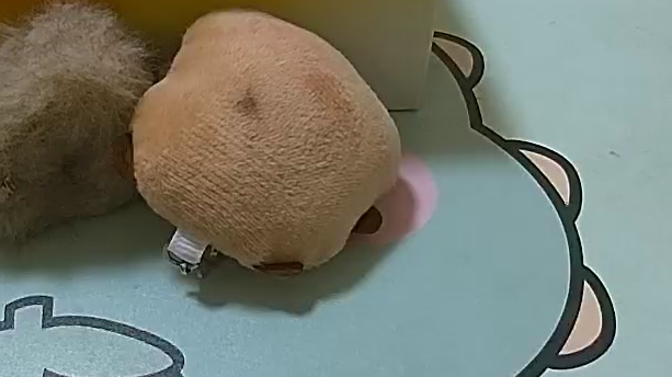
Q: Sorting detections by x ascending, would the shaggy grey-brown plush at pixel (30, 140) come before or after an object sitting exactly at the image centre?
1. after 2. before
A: 2.
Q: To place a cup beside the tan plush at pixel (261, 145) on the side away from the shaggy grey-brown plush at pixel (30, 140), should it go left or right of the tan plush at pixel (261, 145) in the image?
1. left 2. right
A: 2.
